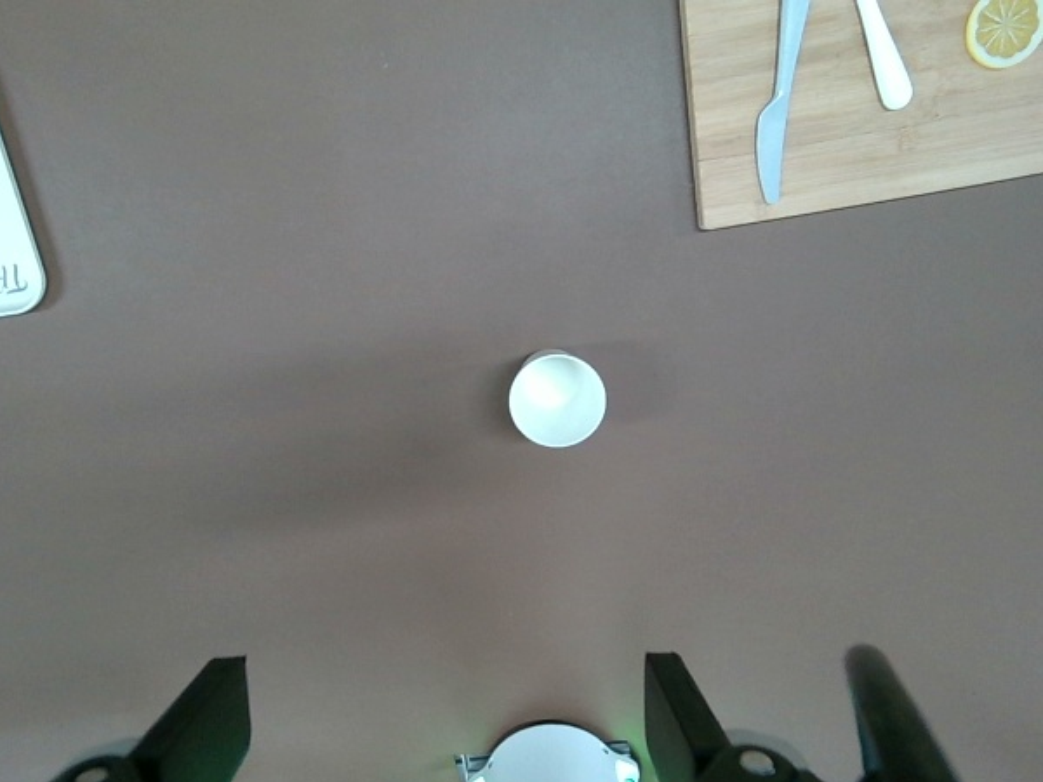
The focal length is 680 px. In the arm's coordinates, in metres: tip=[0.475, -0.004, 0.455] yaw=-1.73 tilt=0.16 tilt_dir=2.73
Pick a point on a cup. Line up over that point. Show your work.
Cup: pixel (557, 397)
Spot straight below the gripper: (494, 347)
Error right in the picture ~ 0.053 m
Error up in the picture ~ -0.032 m
Picture right, in the arm's axes = (cos(yaw), sin(yaw)) = (cos(-1.73), sin(-1.73)) = (-0.159, -0.987)
Picture up, in the arm's axes = (-sin(yaw), cos(yaw)) = (0.987, -0.159)
Move = error right * picture right + error up * picture up = 0.053 * (-0.159, -0.987) + (-0.032) * (0.987, -0.159) = (-0.040, -0.047) m
Goal = tip + move = (0.475, -0.004) + (-0.040, -0.047) = (0.435, -0.051) m
Distance to move = sqrt((-0.040)**2 + (-0.047)**2) = 0.062 m
Lined up before moving (within 0.02 m)? 0.062 >= 0.02, so no
